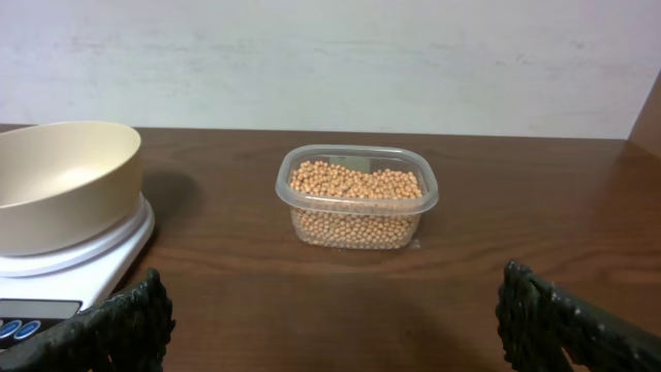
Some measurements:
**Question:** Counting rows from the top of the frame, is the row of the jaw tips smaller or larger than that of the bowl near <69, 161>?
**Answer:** larger

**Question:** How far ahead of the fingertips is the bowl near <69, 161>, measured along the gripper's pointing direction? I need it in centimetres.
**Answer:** roughly 26.9 cm

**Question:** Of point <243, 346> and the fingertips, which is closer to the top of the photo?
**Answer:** the fingertips

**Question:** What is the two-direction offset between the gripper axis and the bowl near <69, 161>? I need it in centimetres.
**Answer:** 28.6 cm to the left, 5.8 cm down

